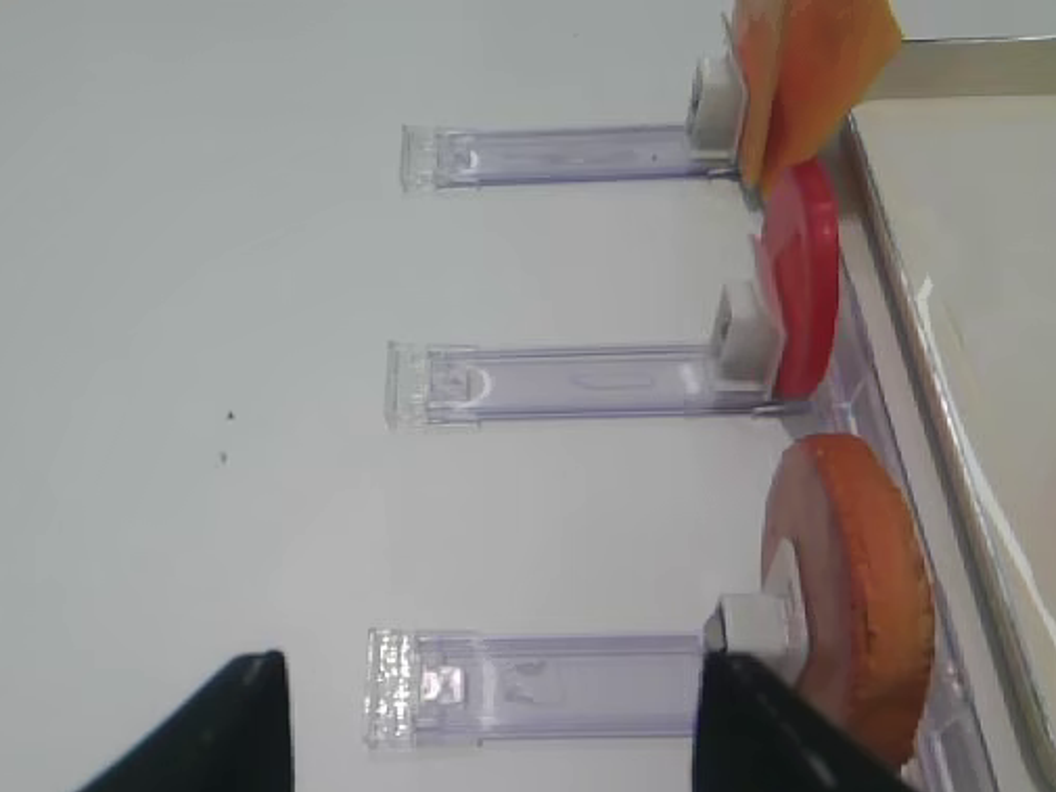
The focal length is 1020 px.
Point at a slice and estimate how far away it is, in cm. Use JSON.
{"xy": [833, 502], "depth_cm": 26.0}
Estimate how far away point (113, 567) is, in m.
0.362
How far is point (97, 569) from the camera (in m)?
0.362
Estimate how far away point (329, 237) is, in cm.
45.7
